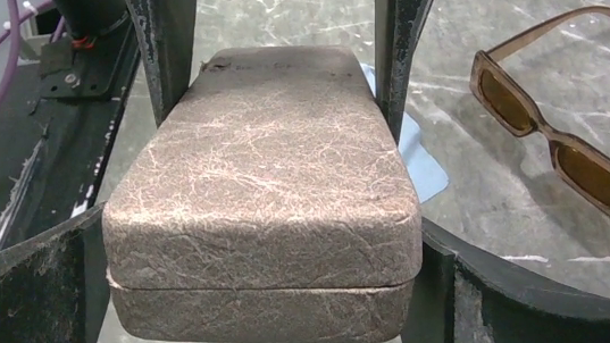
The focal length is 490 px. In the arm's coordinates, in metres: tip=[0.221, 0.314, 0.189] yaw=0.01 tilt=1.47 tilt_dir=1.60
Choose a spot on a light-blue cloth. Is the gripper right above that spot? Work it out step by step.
Light-blue cloth: at (427, 174)
Spot straight below the gripper: (252, 216)
Error right in the picture ≈ 0.086 m
Error up in the picture ≈ 0.116 m
Picture right, in the arm's axes = (cos(yaw), sin(yaw)) = (cos(0.01), sin(0.01)) = (1.000, 0.010)
Picture up, in the arm's axes = (-sin(yaw), cos(yaw)) = (-0.010, 1.000)
Move = error right × picture right + error up × picture up = 0.086 × (1.000, 0.010) + 0.116 × (-0.010, 1.000) = (0.085, 0.117) m
New position = tip + move = (0.221, 0.314) + (0.085, 0.117) = (0.306, 0.431) m
Length of the move = √(0.085² + 0.117²) = 0.145 m
Lined up (within 0.02 m)? 0.145 ≥ 0.02, so no
